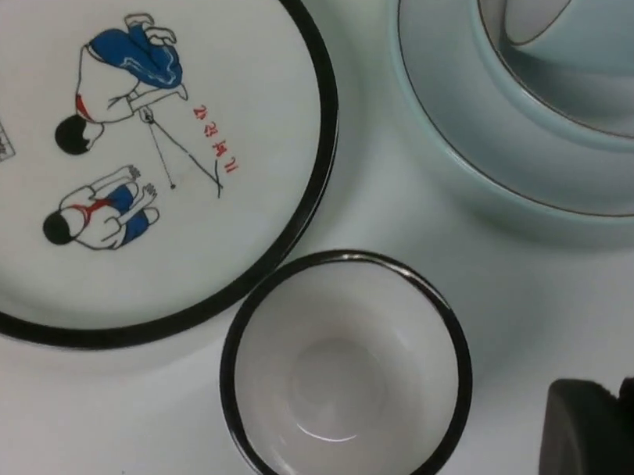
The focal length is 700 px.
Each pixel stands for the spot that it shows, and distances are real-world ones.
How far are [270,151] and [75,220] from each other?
86 mm

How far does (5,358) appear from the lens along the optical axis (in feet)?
0.94

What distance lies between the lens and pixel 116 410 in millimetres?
282

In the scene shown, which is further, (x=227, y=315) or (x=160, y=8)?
(x=160, y=8)

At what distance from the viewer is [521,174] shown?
29.7 cm

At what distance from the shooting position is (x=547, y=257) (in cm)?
30.1

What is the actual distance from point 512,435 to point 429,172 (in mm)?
117

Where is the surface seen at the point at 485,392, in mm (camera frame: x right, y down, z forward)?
(69, 63, 285)

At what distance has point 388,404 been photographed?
274 millimetres

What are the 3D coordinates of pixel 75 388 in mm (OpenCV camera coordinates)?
(-96, 60, 284)

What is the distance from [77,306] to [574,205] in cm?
20.7

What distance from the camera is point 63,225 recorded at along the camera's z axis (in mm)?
295

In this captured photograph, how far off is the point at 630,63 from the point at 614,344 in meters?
0.12

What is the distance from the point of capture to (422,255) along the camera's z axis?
30.1cm

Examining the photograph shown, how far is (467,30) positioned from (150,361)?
0.20 meters

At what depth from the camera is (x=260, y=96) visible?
1.018ft

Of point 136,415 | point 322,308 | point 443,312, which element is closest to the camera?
point 443,312

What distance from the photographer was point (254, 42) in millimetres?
314

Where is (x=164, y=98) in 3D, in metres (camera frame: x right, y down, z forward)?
(-0.066, -0.061, 0.312)

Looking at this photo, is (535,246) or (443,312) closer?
(443,312)

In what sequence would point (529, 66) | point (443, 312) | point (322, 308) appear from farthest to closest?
point (529, 66)
point (322, 308)
point (443, 312)

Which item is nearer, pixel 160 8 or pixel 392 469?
pixel 392 469

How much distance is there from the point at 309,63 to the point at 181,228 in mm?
89
